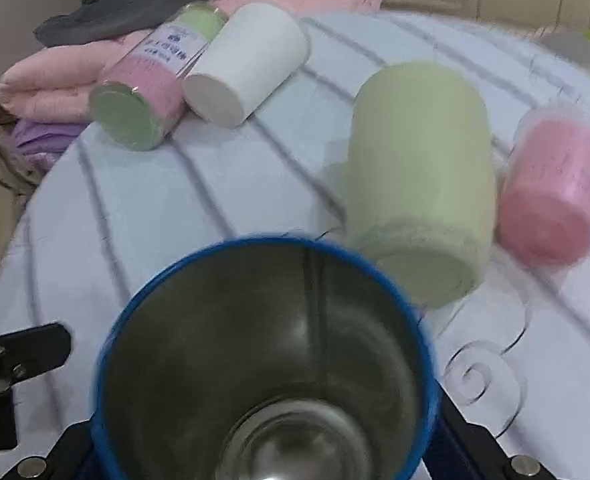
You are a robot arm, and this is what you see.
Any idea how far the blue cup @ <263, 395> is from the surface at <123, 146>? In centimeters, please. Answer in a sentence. My estimate is 25.0 cm.
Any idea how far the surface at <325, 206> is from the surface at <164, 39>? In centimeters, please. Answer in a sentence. My estimate is 18.0 cm.
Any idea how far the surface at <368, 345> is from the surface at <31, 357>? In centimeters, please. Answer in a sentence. My estimate is 11.8 cm.
